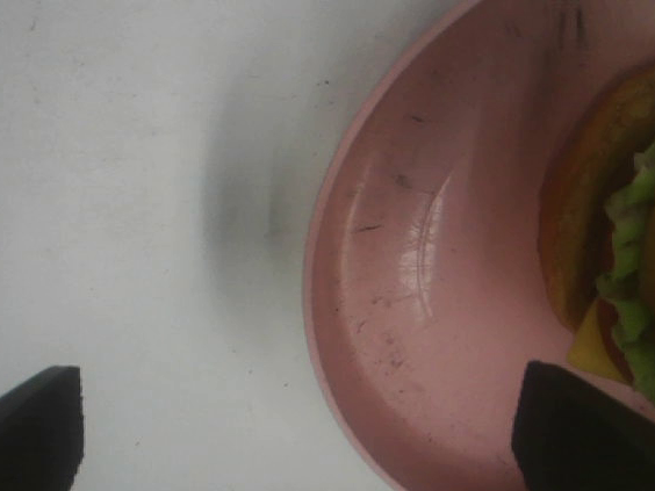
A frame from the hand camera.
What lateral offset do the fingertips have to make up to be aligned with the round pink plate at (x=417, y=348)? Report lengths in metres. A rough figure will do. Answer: 0.05 metres right
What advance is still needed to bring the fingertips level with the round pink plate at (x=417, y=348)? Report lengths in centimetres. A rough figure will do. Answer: 9 centimetres
